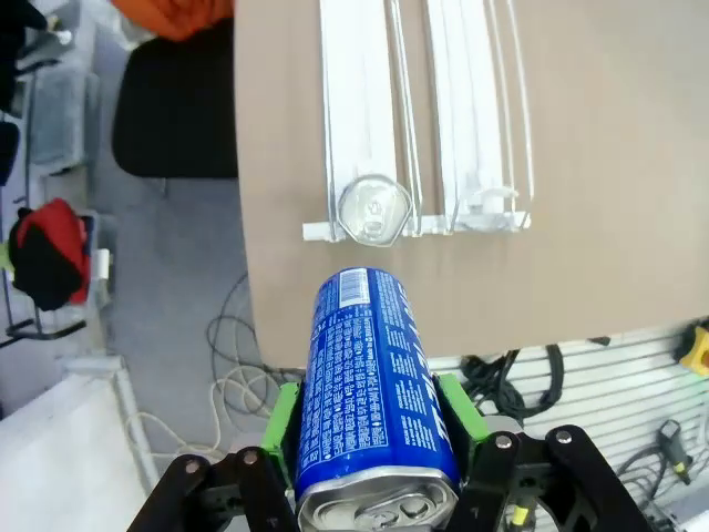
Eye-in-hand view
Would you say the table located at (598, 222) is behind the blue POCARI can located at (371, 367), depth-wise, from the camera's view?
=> Yes
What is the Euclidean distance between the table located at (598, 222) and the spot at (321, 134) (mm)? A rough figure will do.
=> Approximately 341 mm
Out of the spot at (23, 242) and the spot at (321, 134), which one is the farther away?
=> The spot at (23, 242)
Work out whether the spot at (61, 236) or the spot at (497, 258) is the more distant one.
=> The spot at (61, 236)
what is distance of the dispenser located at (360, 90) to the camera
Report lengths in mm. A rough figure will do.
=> Approximately 387 mm
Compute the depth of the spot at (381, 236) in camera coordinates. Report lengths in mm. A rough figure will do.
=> Approximately 284 mm
